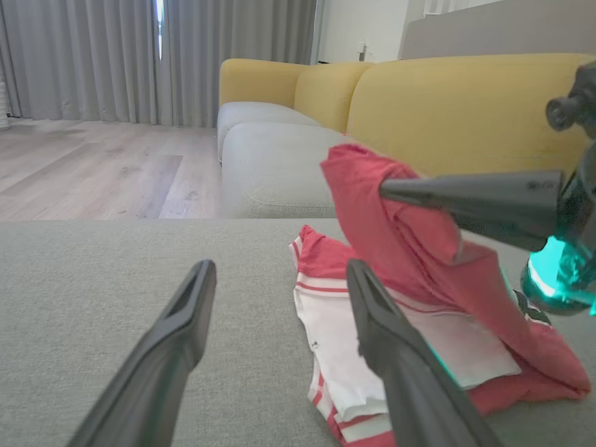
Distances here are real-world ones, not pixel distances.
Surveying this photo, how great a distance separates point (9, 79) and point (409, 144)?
3.753 meters

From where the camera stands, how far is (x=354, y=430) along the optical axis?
175 millimetres

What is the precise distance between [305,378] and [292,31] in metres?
3.760

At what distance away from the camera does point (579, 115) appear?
0.579 feet

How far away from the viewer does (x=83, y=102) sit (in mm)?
3209

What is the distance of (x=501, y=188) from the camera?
0.154m

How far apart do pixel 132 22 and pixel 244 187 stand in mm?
3263

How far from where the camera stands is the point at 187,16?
3143 mm

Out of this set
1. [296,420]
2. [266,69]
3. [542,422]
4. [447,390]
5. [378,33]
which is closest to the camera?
[447,390]

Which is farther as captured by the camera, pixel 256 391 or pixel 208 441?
pixel 256 391

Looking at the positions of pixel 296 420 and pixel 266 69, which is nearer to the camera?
pixel 296 420

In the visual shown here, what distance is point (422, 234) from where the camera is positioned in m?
0.180

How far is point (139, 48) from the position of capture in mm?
3154

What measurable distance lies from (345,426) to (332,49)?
3125 millimetres

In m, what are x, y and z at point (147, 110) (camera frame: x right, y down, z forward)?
(-1.539, -1.156, 3.368)

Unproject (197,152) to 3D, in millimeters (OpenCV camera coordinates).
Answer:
(-735, -518, 2436)

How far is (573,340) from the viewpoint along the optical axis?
0.283m

